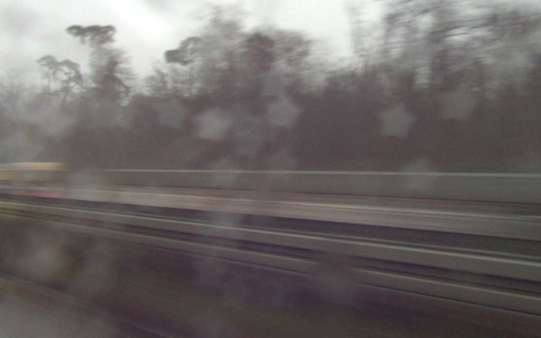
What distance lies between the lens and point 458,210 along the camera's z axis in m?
3.54

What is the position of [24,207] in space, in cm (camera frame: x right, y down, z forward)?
(-368, 56, 724)

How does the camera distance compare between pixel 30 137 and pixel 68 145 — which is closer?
pixel 68 145

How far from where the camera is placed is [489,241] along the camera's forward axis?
3.93 meters

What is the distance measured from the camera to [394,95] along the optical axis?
3897 cm

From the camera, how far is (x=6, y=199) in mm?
8502

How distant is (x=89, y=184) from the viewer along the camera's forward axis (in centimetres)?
667

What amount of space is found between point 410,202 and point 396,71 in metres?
38.5

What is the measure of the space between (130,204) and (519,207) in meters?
5.06

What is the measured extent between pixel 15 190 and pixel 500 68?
56442 mm

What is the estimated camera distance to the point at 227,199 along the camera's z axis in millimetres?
4809

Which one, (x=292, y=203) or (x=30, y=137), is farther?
(x=30, y=137)

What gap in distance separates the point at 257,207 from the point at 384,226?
3.94 feet

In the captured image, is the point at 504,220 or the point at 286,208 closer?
the point at 504,220

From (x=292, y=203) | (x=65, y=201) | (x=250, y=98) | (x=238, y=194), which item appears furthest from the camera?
(x=250, y=98)

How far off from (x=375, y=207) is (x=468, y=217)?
26.4 inches

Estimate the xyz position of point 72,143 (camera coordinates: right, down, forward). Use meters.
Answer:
(-23.03, -2.82, 56.03)

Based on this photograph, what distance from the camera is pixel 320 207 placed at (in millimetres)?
4405

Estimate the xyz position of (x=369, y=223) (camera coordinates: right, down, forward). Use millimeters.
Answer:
(888, 475, 4465)

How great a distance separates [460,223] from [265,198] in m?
1.67

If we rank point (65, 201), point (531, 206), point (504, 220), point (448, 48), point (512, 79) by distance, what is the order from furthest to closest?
point (512, 79) > point (448, 48) > point (65, 201) > point (504, 220) > point (531, 206)

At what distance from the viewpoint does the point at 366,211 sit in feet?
13.2

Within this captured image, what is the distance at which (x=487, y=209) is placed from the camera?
11.1ft
